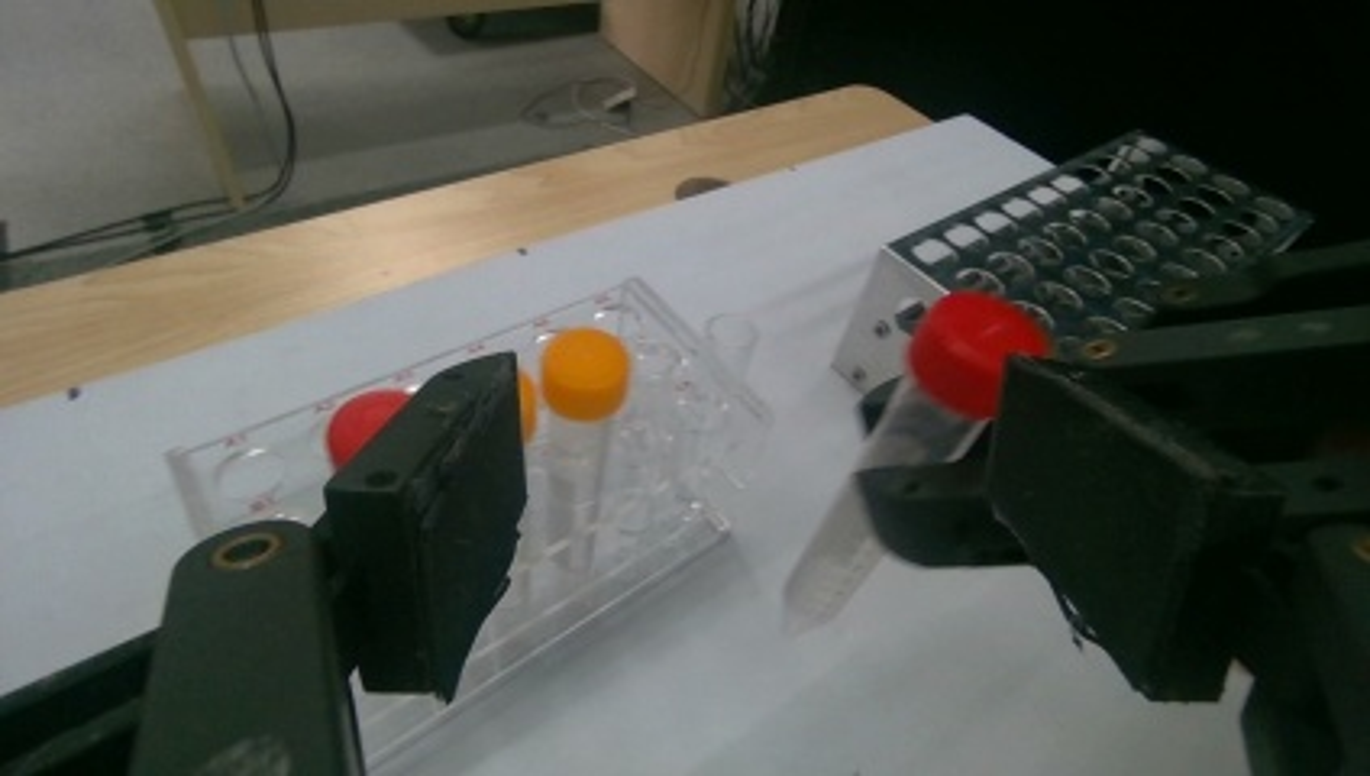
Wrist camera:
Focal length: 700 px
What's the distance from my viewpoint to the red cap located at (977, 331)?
11.5 centimeters

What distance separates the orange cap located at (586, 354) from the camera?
16.2 centimeters

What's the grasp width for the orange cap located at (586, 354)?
1.9 centimeters

